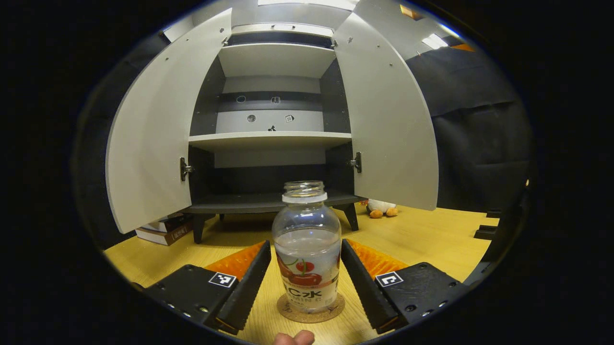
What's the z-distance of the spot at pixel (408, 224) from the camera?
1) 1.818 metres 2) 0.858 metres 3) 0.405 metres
3
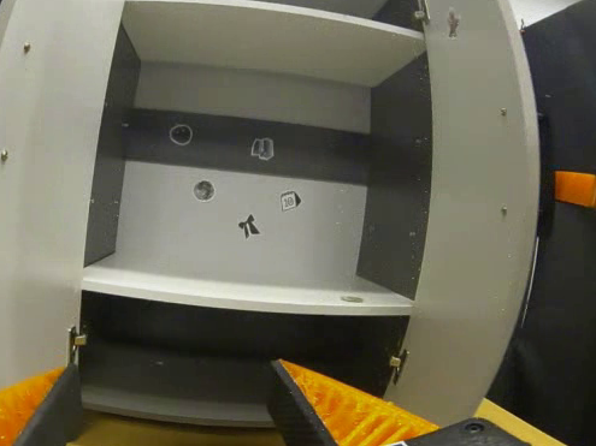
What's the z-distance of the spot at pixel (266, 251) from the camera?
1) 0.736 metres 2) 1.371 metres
1
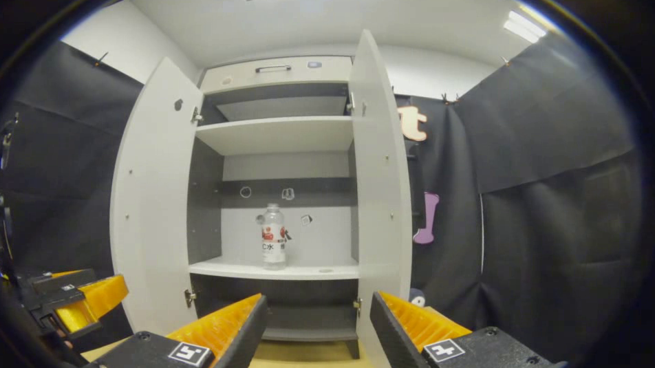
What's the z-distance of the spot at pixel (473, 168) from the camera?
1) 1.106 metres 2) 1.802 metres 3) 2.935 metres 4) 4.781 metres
1
